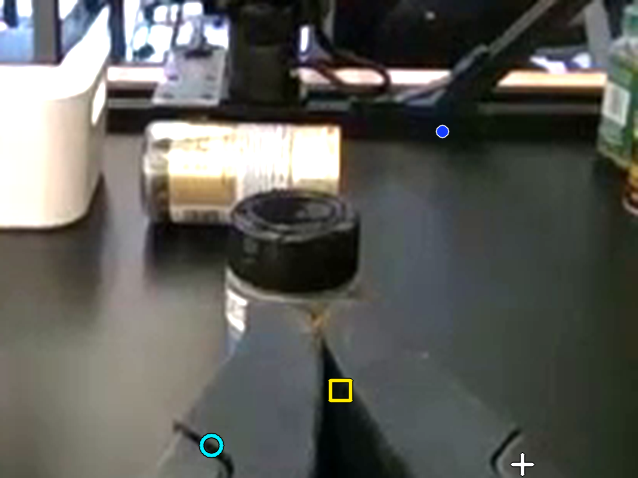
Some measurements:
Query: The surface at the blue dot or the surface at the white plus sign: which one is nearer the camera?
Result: the surface at the white plus sign
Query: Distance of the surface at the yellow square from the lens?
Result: 8.6 centimeters
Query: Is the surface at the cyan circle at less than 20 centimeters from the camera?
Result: yep
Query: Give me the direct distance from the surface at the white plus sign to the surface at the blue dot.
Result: 73.3 centimeters
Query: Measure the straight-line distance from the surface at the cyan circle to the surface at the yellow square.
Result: 1.7 centimeters
